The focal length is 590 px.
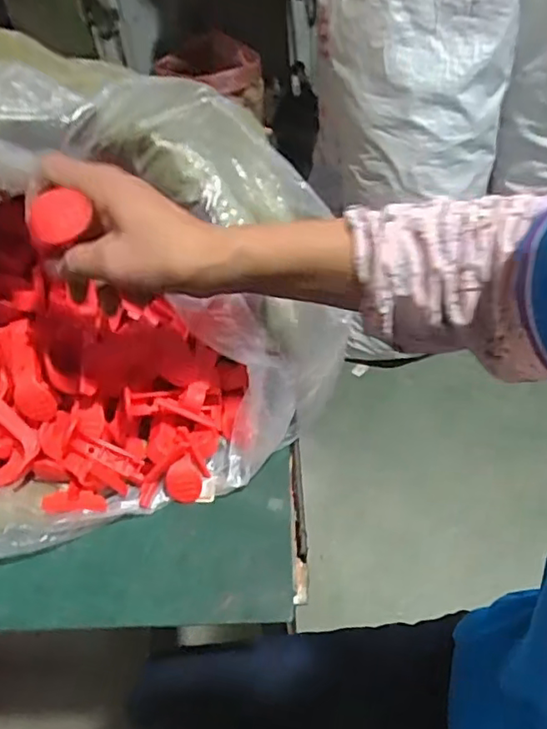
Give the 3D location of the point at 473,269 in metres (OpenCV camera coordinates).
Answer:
(0.122, -0.049, 0.376)

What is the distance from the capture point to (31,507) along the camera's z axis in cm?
48.4

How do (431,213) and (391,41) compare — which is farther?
(391,41)

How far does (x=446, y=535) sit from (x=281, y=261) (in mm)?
1072

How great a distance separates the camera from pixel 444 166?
1.475 metres

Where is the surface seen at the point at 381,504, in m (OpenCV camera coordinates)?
(0.259, 0.342, 1.342)

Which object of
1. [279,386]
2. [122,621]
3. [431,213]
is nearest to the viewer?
[431,213]

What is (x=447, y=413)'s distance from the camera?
4.185 ft

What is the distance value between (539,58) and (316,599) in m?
1.279

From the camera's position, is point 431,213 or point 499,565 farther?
point 499,565

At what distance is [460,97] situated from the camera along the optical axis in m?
1.397

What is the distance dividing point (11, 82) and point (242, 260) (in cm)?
16.9

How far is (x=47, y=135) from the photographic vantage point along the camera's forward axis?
1.437 ft

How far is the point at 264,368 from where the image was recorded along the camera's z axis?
0.475m

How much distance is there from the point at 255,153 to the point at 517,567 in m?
1.111

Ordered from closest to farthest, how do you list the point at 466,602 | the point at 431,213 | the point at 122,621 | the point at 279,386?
the point at 431,213, the point at 122,621, the point at 279,386, the point at 466,602

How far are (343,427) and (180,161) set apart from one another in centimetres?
105.7

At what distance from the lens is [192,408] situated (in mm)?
508

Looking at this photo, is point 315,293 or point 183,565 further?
point 183,565

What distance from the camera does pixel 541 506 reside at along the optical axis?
1.248 metres

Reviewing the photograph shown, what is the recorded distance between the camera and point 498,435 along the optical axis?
125.8 centimetres

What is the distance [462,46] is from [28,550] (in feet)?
4.227

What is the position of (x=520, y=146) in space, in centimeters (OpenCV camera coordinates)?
(61.6, -49.1, 161.5)
